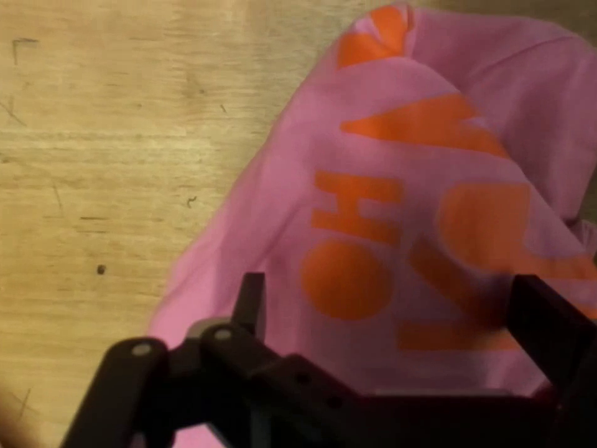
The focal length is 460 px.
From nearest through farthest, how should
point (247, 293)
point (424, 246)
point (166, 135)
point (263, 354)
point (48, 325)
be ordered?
point (263, 354) → point (247, 293) → point (424, 246) → point (166, 135) → point (48, 325)

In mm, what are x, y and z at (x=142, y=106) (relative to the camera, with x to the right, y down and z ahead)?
(-68, -51, 199)

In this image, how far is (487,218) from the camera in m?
0.158

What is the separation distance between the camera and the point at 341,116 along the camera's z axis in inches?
6.40

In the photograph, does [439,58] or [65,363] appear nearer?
[439,58]

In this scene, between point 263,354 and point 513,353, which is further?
point 513,353

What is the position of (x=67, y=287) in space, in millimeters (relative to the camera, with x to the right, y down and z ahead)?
(-110, 30, 218)

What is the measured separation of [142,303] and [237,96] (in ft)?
0.343

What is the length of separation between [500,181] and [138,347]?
12.6 centimetres

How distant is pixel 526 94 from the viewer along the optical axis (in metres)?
0.164

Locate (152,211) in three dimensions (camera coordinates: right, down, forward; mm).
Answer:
(-66, -6, 206)

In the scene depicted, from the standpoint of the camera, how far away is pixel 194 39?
19.2cm

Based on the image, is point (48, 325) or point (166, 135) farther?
point (48, 325)

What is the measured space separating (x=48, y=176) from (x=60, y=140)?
1.8 centimetres

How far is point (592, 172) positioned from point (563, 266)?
40 mm

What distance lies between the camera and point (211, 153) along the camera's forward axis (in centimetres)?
19.8

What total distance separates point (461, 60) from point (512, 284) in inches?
3.27

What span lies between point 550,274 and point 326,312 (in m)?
0.081

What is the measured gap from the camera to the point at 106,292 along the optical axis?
0.215 metres

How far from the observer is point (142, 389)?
0.309 feet

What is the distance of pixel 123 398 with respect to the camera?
0.091 metres

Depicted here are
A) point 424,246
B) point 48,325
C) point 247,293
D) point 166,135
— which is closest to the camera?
point 247,293

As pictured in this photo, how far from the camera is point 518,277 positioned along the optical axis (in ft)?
0.503
